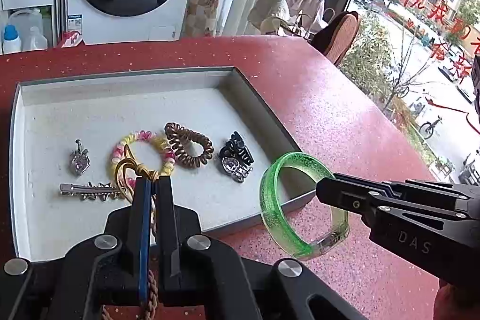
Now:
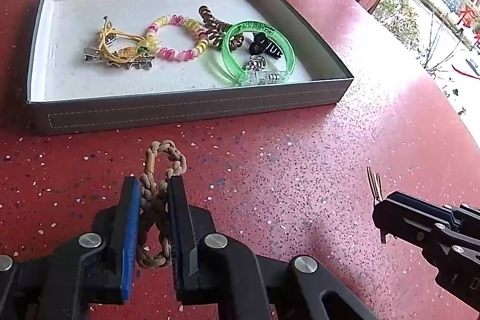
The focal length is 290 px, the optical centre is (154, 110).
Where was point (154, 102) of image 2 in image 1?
hidden
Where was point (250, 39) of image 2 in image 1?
[220, 147]
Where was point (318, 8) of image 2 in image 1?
[290, 82]
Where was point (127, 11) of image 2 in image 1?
[98, 121]
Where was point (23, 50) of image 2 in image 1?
[0, 173]
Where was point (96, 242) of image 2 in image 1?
on the gripper
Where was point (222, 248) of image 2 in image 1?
on the gripper
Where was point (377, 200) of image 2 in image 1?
hidden
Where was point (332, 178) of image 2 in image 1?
hidden
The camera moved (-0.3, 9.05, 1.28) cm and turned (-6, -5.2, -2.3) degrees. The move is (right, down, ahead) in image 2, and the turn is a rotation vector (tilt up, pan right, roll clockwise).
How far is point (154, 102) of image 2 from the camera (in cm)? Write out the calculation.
In image 1: hidden, so can't triangulate
Depth by eye ≈ 19.9 cm
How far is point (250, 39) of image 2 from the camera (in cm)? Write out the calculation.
In image 1: (220, 147)
Lens distortion: too large to triangulate
Depth by eye ≈ 30.5 cm
